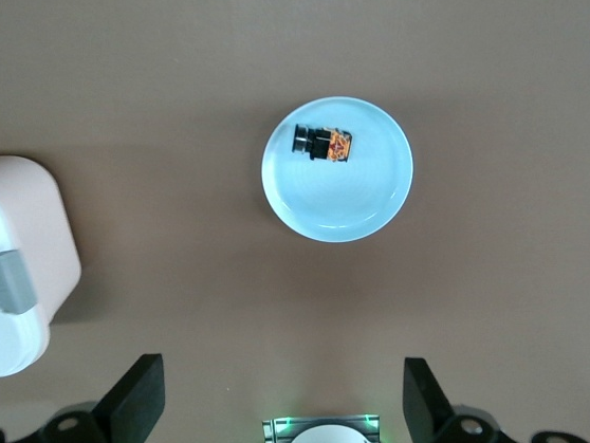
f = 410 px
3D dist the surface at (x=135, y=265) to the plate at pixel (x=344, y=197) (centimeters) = 30.2
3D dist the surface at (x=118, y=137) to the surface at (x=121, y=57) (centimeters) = 9.3
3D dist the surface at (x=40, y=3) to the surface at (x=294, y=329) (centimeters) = 51.0
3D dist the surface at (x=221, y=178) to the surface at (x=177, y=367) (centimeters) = 32.1
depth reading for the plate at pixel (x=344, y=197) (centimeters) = 53.2
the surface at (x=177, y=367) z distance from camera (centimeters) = 64.7
